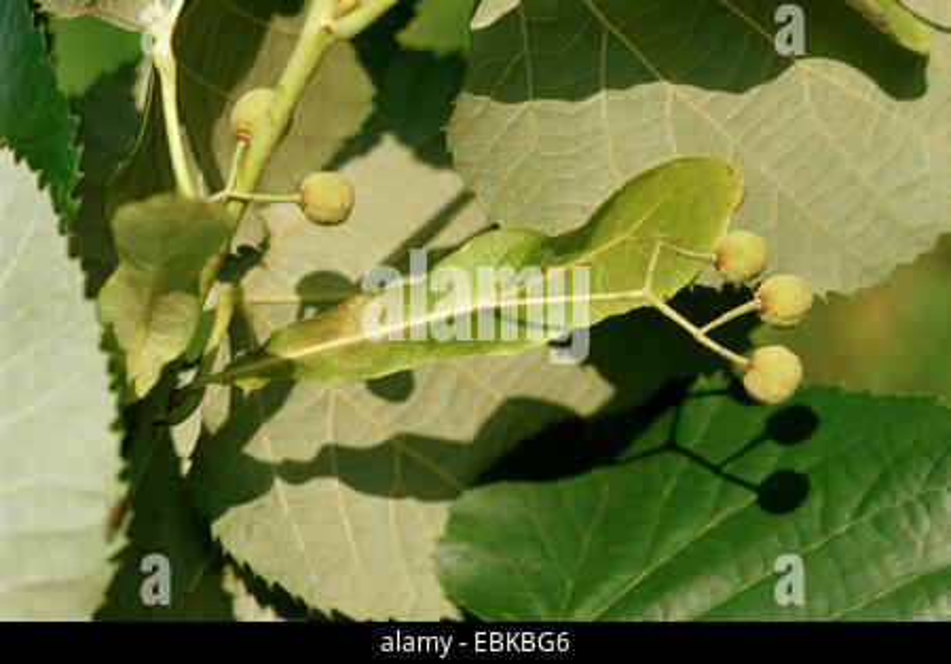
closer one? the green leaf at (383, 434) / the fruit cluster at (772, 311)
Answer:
I'd say the fruit cluster.
